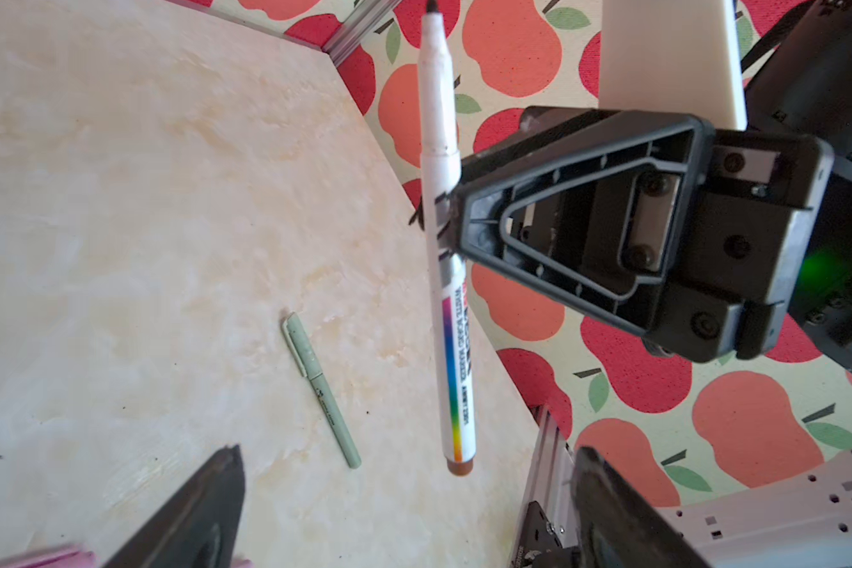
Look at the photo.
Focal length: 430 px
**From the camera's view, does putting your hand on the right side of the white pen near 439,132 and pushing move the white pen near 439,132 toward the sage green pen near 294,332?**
yes

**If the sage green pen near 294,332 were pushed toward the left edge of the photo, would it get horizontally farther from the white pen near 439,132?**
yes

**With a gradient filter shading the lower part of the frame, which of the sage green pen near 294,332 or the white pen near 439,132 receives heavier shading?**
the sage green pen

